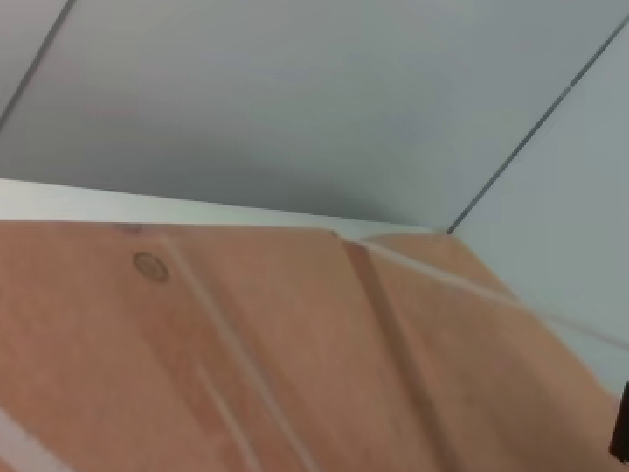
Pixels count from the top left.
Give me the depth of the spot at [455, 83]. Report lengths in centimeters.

79.2

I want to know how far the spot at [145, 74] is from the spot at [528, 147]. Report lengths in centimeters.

33.7

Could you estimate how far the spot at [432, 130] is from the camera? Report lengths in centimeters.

81.9

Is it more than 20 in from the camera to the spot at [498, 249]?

Yes.

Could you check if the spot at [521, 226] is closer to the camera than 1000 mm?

Yes.

